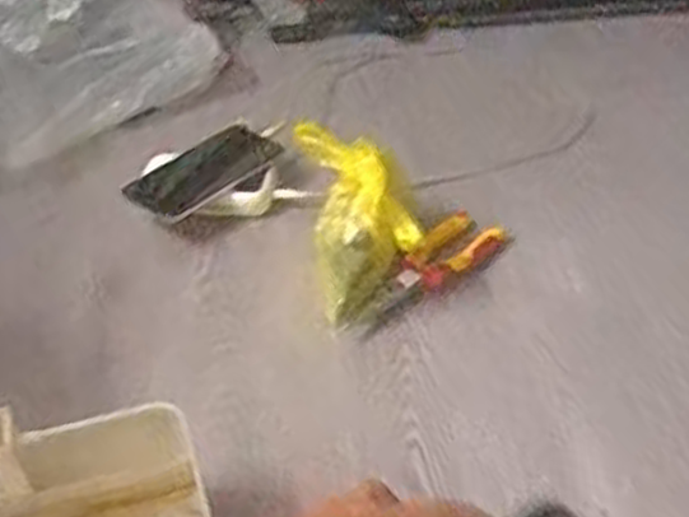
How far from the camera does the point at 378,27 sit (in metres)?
1.251

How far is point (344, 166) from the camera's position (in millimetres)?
860

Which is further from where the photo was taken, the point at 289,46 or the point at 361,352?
the point at 289,46

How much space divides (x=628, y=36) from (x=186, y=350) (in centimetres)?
71.9

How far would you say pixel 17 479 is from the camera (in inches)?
23.34

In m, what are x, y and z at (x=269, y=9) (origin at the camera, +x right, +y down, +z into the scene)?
(-0.095, -0.316, 1.251)

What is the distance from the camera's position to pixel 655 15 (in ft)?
4.057

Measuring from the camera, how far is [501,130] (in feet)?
3.650

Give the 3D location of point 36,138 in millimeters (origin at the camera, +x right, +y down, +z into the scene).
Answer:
(-324, -127, 1053)

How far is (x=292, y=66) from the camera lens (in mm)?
1191

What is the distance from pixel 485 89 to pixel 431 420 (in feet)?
1.701

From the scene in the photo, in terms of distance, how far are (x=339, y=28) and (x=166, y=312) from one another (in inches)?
21.52

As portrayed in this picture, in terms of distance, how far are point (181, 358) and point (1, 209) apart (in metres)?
0.355

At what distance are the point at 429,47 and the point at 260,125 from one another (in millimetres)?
255

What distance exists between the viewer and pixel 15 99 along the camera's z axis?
40.90 inches

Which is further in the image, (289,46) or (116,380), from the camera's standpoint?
(289,46)

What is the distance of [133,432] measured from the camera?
2.039 ft

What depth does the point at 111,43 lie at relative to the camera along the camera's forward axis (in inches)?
44.97

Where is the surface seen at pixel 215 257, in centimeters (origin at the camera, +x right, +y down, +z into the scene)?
(-11.9, -0.1, 91.8)

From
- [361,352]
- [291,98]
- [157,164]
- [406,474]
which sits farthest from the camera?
[291,98]

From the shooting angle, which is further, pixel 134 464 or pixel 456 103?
pixel 456 103

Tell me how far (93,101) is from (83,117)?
0.076ft

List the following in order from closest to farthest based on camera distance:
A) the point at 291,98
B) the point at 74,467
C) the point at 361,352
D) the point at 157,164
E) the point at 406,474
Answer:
the point at 74,467 → the point at 406,474 → the point at 361,352 → the point at 157,164 → the point at 291,98
